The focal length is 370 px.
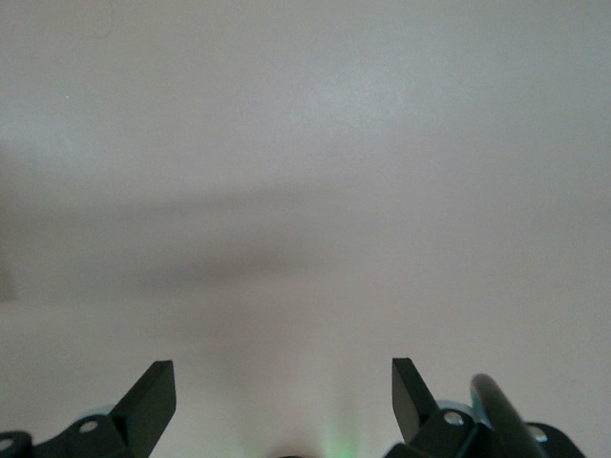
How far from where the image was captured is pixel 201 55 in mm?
515

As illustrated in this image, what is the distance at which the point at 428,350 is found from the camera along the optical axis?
628 mm

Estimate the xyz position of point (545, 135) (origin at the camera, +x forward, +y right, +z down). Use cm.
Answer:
(54.5, 35.4, -14.2)

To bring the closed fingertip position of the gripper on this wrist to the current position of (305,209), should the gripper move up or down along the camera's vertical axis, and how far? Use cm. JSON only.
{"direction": "up", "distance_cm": 9.2}

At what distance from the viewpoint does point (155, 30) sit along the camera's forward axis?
50.6 cm

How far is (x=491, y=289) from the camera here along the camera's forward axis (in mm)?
603

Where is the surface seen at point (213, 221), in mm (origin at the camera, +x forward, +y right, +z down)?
(571, -146, -13)

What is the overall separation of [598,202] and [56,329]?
2.941ft

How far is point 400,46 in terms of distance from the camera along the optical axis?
51.5 centimetres

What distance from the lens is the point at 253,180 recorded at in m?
0.56

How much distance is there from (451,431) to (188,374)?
0.62 m

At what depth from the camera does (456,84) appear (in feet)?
1.73

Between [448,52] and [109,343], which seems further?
[109,343]

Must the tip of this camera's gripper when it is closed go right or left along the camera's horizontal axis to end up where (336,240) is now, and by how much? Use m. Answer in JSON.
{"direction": "right", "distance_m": 0.056}

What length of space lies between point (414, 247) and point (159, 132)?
0.42m

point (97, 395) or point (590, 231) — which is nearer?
point (590, 231)

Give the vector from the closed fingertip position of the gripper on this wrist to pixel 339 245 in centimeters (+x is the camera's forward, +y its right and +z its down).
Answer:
(41.8, 6.0, -3.6)

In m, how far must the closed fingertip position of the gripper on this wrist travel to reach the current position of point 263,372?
0.51

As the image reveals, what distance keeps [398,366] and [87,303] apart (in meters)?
0.60

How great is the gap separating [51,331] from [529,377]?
82.3 centimetres

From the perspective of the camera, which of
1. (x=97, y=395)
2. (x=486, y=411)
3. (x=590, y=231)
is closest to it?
(x=486, y=411)

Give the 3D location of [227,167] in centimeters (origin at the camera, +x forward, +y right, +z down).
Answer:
(55.2, -12.0, -9.4)

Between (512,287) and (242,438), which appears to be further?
(242,438)

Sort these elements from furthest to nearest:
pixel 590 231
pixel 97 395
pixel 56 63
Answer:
pixel 97 395 → pixel 590 231 → pixel 56 63

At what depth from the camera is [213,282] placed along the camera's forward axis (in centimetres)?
59.4

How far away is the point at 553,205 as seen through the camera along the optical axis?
57.1cm

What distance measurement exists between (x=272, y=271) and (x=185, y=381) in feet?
0.83
